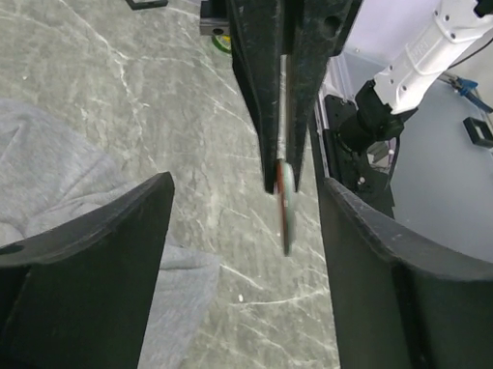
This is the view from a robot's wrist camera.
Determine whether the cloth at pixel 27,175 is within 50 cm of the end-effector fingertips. Yep.
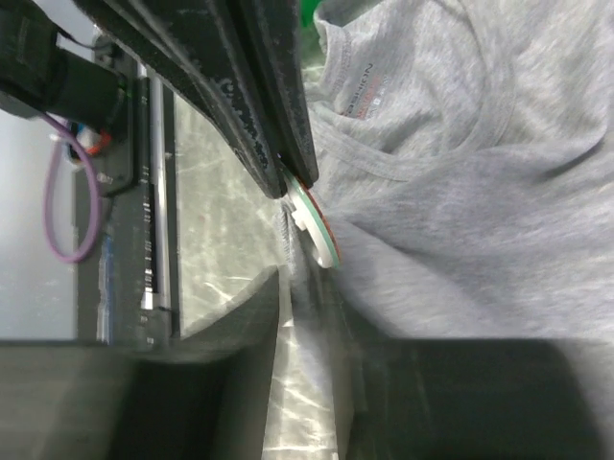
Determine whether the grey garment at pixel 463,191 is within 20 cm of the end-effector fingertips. Yep.
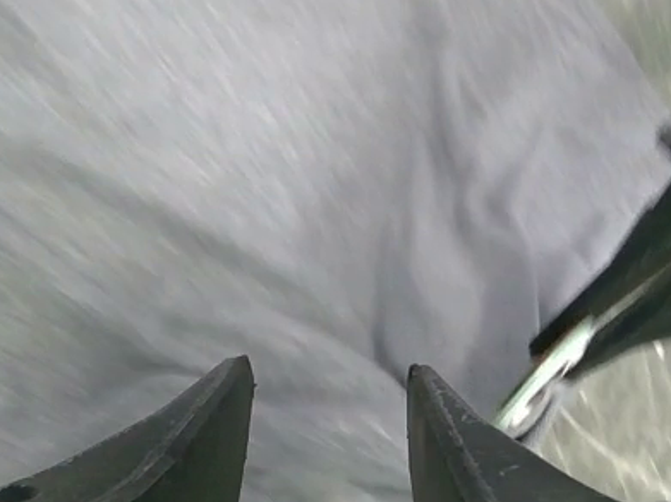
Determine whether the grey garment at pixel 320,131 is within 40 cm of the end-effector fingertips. Yep.
